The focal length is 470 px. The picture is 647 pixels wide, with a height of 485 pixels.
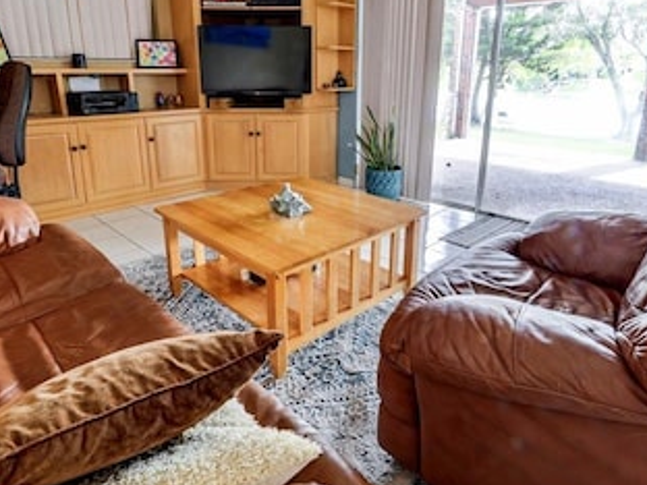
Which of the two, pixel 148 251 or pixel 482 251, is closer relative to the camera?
pixel 482 251

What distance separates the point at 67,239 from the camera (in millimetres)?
1675

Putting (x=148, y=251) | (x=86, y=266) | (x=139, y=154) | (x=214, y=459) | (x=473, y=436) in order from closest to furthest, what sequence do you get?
1. (x=214, y=459)
2. (x=473, y=436)
3. (x=86, y=266)
4. (x=148, y=251)
5. (x=139, y=154)

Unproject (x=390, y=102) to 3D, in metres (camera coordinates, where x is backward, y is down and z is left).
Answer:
(-3.83, -1.20, -0.56)

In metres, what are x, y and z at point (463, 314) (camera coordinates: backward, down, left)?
(-1.03, 0.14, -0.29)

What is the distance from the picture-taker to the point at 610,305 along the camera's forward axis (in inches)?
55.2

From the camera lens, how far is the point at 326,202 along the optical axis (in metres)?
2.18

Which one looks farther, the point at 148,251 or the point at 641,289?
the point at 148,251

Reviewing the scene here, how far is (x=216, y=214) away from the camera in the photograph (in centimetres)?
201

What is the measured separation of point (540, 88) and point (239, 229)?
112 inches

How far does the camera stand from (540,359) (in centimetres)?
92

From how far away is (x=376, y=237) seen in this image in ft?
6.02

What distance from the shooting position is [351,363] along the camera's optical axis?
1.82m

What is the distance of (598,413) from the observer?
88cm

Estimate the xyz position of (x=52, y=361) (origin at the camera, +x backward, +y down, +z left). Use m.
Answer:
(-1.16, 0.28, 0.66)

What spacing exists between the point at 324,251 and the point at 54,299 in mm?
857

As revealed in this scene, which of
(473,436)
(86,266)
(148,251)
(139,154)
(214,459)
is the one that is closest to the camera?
(214,459)

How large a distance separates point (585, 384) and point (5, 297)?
1494 millimetres

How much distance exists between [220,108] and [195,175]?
2.02 ft

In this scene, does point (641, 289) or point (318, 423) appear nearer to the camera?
point (641, 289)

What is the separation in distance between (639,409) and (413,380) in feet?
1.57

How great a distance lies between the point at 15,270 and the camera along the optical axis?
4.91 ft

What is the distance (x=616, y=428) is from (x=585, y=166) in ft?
13.7
